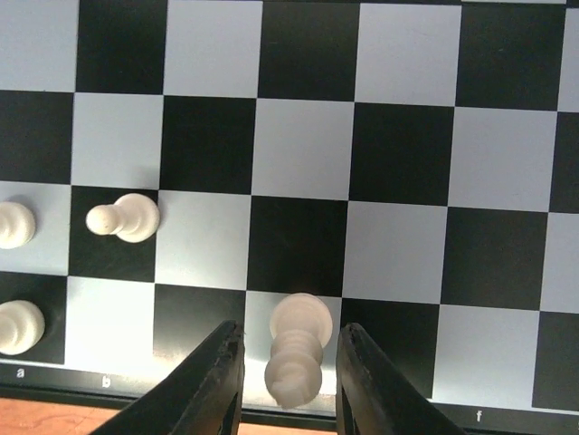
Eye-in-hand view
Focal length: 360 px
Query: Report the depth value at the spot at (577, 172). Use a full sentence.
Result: The estimated depth of the spot at (577, 172) from the camera is 4.3 in.
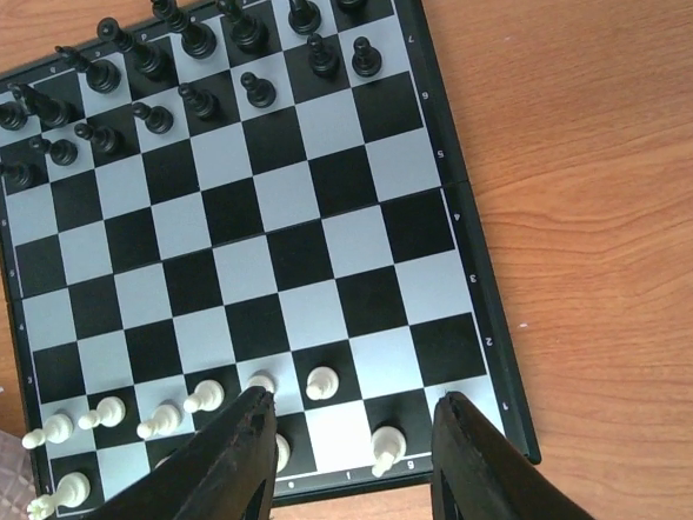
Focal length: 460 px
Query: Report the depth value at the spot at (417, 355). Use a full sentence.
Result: The estimated depth of the spot at (417, 355) from the camera is 9.1 in.
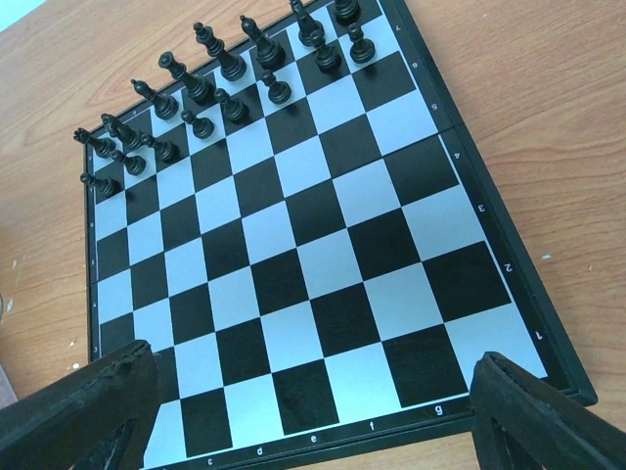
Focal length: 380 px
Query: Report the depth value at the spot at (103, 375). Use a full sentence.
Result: The estimated depth of the spot at (103, 375) from the camera is 2.9 in.
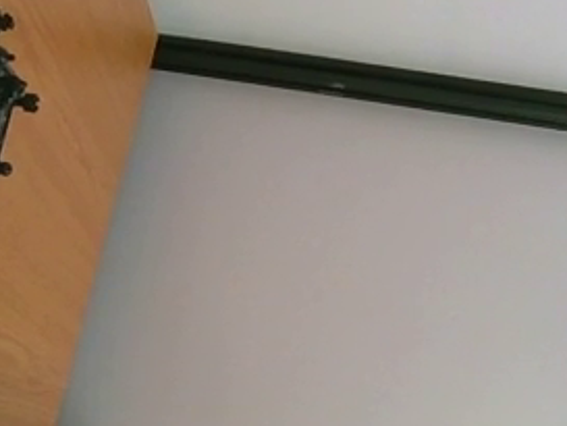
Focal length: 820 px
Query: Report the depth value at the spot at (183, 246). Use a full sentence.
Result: The estimated depth of the spot at (183, 246) from the camera is 33.5 in.
